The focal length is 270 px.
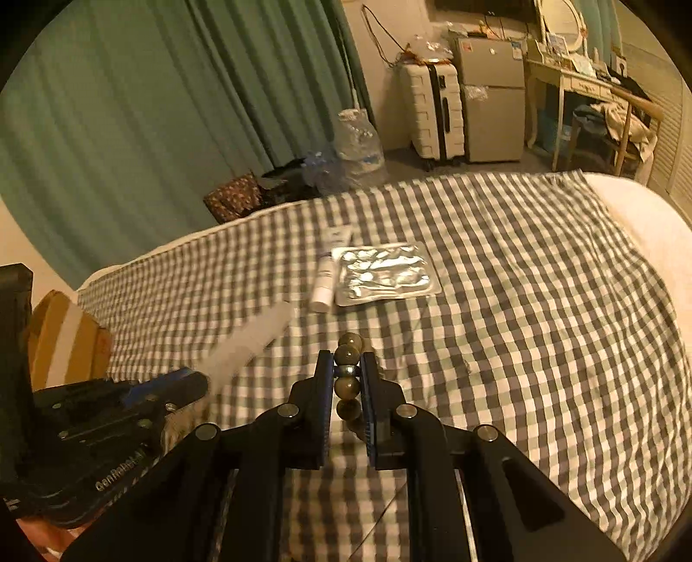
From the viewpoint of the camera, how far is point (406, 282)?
233 mm

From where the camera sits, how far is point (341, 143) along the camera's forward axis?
4.025ft

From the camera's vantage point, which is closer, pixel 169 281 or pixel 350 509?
pixel 350 509

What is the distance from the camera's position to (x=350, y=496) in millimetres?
146

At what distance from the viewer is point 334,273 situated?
0.832 feet

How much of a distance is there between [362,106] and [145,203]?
141.8 cm

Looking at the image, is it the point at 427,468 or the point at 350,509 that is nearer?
the point at 427,468

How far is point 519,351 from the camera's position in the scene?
171mm

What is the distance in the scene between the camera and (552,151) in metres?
1.188

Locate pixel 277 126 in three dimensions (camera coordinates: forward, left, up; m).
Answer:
(1.618, 0.496, 1.172)

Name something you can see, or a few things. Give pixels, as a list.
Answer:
- strip (255, 342)

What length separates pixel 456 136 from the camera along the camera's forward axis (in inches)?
47.46

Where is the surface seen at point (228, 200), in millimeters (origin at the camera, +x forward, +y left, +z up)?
(1391, 690, 523)

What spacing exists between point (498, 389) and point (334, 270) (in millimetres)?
179

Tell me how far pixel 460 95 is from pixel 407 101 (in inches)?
13.17

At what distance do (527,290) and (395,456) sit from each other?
20.6cm

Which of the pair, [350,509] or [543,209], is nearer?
[350,509]

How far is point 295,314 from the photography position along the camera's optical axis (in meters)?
0.254
